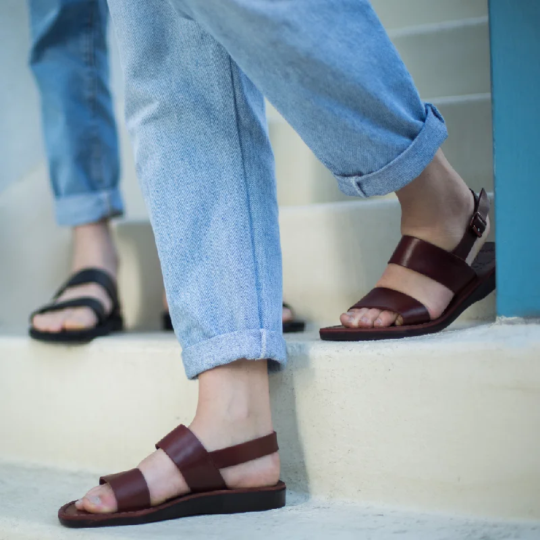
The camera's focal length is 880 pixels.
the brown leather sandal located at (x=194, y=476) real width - 10.2 centimeters
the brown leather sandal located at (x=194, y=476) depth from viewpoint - 102.8 centimeters
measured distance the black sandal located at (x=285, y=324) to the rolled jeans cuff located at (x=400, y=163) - 46.5 centimeters
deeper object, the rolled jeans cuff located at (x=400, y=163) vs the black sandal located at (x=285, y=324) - the black sandal
